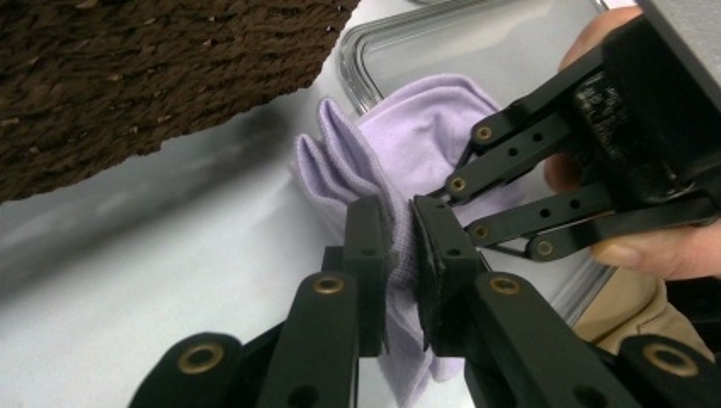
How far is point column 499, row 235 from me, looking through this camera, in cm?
approximately 13.5 cm
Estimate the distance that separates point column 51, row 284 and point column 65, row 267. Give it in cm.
approximately 0.6 cm
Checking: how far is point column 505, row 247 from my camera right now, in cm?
approximately 14.6 cm
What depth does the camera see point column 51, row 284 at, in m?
approximately 0.119 m
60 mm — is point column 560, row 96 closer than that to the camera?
no
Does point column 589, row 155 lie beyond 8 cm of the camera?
yes
